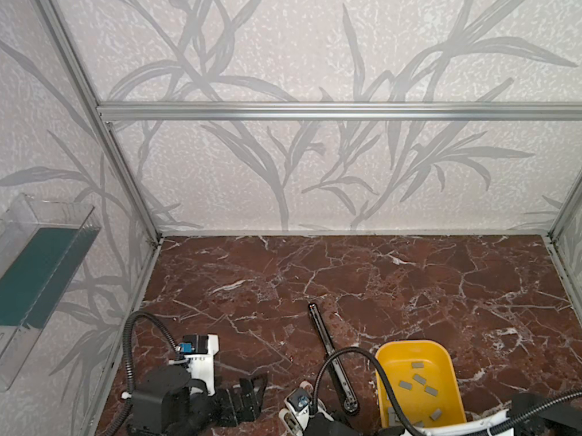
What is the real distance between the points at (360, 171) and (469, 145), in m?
0.284
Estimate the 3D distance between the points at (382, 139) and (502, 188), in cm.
38.0
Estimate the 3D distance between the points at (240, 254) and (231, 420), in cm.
64.3
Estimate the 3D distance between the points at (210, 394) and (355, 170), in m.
0.707
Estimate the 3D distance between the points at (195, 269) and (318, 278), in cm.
34.0
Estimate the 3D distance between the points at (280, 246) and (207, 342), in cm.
60.0
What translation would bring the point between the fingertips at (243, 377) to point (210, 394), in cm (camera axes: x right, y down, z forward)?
-2.8, -0.1, -10.1
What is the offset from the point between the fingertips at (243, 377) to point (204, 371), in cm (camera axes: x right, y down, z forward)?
-3.9, -3.3, -9.4
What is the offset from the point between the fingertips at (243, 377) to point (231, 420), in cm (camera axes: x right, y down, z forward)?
0.3, 3.9, -10.1
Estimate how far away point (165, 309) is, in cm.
107.0
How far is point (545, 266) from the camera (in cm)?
116.8
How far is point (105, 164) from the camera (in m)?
1.030
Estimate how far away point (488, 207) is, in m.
1.226
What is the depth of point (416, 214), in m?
1.236
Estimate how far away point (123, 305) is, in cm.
112.0
